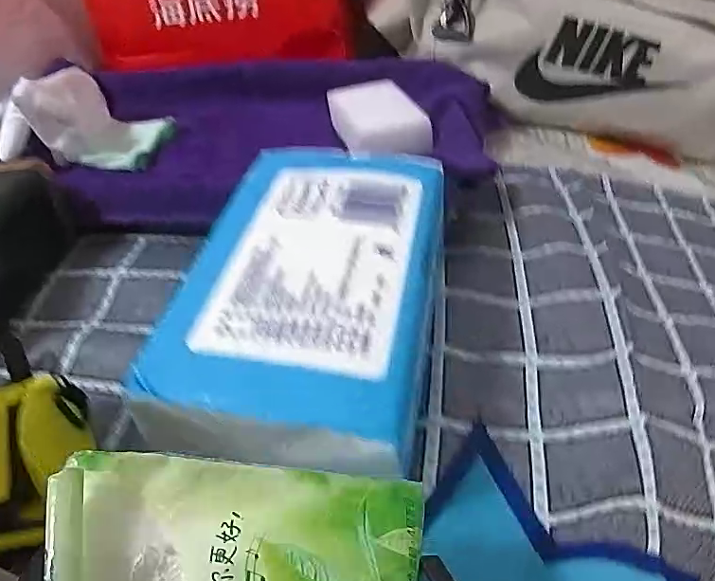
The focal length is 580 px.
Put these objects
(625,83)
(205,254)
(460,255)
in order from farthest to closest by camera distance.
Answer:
(625,83)
(460,255)
(205,254)

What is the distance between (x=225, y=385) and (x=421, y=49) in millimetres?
372

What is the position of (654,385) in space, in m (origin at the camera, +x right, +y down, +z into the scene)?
(0.131, 0.034, 0.229)

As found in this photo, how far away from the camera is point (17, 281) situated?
0.913 ft

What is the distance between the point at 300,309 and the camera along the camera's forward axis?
0.629 ft

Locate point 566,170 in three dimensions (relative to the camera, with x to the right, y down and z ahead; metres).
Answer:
(0.148, -0.088, 0.387)

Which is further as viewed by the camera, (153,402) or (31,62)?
(31,62)

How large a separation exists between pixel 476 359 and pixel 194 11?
37.9 centimetres

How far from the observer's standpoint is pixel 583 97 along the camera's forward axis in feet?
1.376

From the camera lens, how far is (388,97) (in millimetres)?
395

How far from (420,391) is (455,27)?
0.346m

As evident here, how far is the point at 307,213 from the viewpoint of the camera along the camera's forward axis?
23.4cm

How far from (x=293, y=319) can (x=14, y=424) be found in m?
0.121

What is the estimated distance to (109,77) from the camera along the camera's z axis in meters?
0.482

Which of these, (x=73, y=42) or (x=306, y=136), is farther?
(x=73, y=42)

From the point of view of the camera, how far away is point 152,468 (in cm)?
9.6

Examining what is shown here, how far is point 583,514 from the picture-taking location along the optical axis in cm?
18.7

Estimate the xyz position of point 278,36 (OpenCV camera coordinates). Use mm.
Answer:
(-55, -215, 456)

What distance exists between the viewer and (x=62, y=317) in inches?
10.88

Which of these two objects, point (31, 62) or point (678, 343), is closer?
point (678, 343)

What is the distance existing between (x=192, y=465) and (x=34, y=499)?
0.389ft

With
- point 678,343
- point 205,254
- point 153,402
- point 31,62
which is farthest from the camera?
point 31,62

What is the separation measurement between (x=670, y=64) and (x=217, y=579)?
47.1cm
